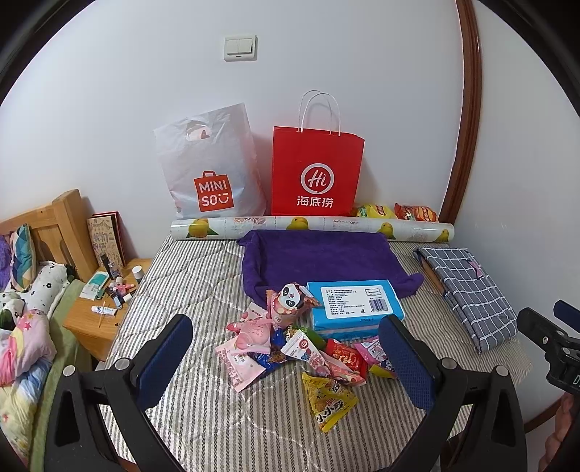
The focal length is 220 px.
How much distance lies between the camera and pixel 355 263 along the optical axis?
20.05 inches

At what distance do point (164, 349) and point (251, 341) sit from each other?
22.4cm

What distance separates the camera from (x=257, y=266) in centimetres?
44.3

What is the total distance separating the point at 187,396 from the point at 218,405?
0.046 m

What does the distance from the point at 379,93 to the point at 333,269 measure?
1.775 feet

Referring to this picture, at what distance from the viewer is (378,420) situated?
0.736ft

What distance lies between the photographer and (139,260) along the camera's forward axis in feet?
2.421

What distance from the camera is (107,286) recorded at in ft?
1.944

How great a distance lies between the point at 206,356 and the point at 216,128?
1.414 ft

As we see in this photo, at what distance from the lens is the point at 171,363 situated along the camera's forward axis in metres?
0.079

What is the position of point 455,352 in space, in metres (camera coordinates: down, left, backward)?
(0.192, -0.323, -0.303)

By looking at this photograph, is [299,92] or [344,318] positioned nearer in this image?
[344,318]

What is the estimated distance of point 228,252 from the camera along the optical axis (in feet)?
1.704

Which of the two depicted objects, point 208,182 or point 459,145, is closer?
point 208,182

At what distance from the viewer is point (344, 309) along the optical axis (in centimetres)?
32.4

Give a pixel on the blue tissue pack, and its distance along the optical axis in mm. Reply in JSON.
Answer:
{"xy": [355, 302], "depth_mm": 335}

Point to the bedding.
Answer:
(22, 327)

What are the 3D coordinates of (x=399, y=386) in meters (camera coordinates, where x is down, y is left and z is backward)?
(0.208, -0.175, -0.265)

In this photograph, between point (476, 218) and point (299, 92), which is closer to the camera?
point (299, 92)
